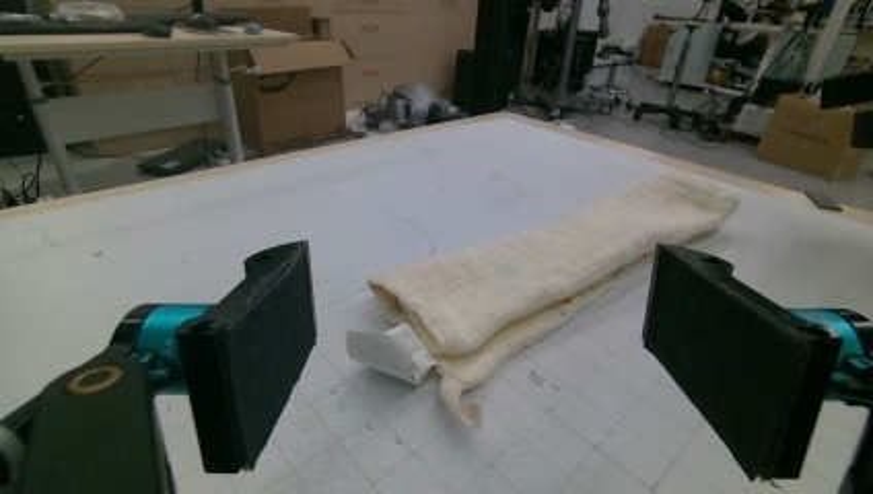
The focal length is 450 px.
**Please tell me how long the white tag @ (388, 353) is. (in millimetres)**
About 41 millimetres

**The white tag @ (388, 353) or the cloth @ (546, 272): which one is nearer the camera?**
The white tag

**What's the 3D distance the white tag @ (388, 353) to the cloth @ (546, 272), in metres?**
About 0.109 metres

